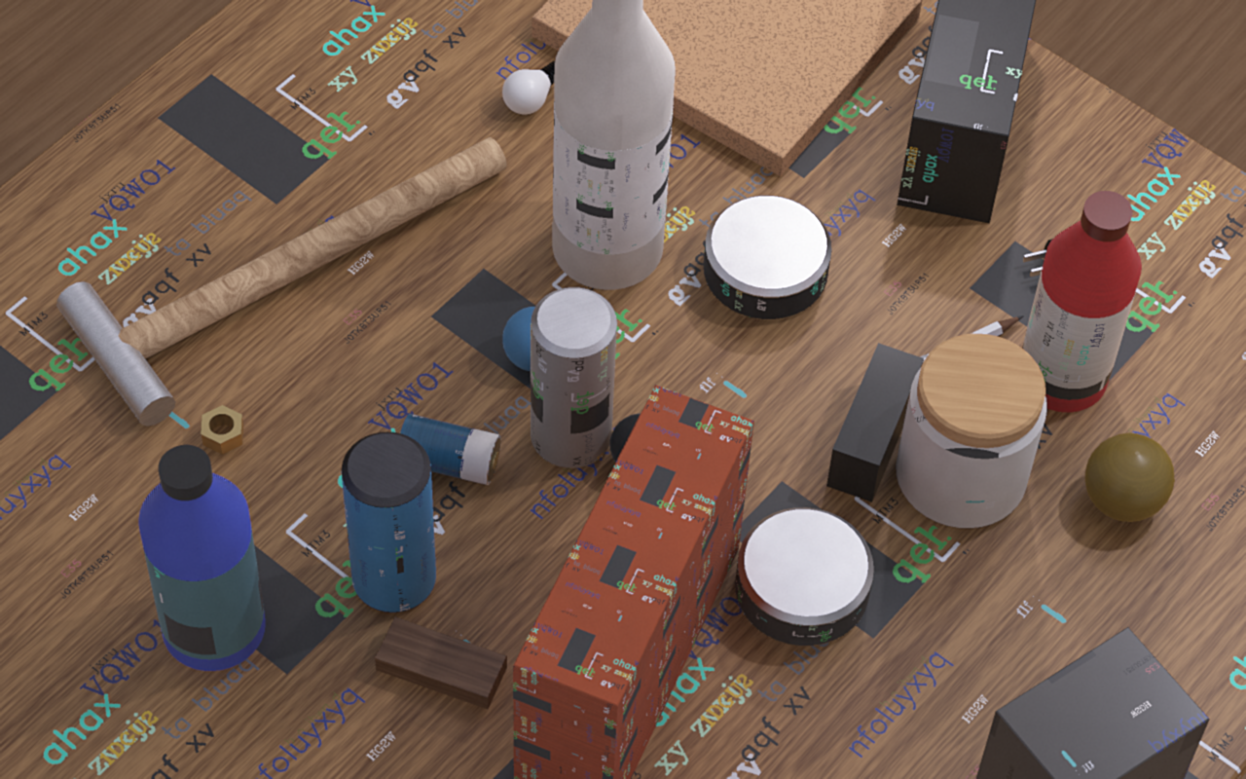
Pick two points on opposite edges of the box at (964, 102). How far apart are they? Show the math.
Actual size ≈ 6.5 cm
Opposite edges: (918, 93), (1013, 112)
Size in pixels = √((1013 - 918)² + (112 - 93)²) = 97 px
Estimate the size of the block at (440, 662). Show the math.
Actual size ≈ 7.7 cm
Opposite edges: (382, 642), (499, 683)
Size in pixels = √((499 - 382)² + (683 - 642)²) = 124 px
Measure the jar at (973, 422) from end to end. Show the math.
Actual size ≈ 12.8 cm
Opposite edges: (953, 526), (991, 335)
Size in pixels = √((991 - 953)² + (526 - 335)²) = 195 px
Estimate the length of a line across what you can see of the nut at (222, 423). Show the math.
Actual size ≈ 3.3 cm
Opposite edges: (222, 405), (222, 454)
Size in pixels = 454 - 405 = 49 px
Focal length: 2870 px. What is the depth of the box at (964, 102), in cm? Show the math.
Depth = focal length × actual size / size in pixels = 2870 × 6.5 / 97 = 192.3 cm
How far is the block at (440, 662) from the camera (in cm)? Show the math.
Depth = focal length × actual size / size in pixels = 2870 × 7.7 / 124 = 178.2 cm
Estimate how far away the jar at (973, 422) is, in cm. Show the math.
Depth = focal length × actual size / size in pixels = 2870 × 12.8 / 195 = 188.4 cm
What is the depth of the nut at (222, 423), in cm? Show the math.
Depth = focal length × actual size / size in pixels = 2870 × 3.3 / 49 = 193.3 cm
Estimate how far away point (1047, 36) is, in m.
3.300
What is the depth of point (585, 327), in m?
1.762
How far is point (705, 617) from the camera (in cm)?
179.8
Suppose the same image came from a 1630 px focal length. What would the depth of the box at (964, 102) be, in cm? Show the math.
Depth = focal length × actual size / size in pixels = 1630 × 6.5 / 97 = 109.2 cm
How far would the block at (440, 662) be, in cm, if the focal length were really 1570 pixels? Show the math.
Depth = focal length × actual size / size in pixels = 1570 × 7.7 / 124 = 97.5 cm
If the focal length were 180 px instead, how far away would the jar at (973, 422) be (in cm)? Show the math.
Depth = focal length × actual size / size in pixels = 180 × 12.8 / 195 = 11.8 cm
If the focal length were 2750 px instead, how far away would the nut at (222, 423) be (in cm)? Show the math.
Depth = focal length × actual size / size in pixels = 2750 × 3.3 / 49 = 185.2 cm
